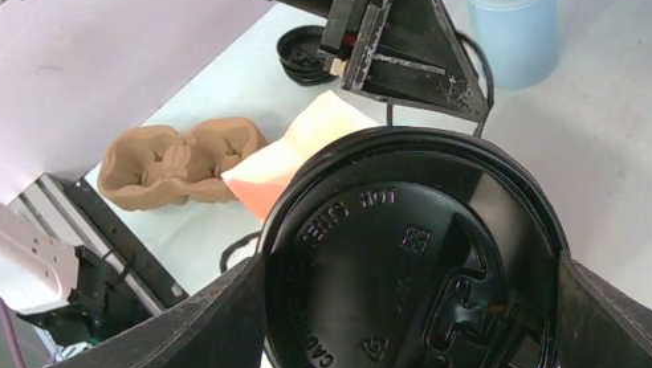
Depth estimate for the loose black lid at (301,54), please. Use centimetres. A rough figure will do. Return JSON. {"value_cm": 83}
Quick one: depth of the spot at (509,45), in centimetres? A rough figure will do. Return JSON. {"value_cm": 65}
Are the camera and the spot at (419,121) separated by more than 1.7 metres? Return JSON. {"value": false}
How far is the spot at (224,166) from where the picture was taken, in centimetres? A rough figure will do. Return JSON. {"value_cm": 77}
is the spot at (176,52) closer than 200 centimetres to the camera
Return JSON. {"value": true}
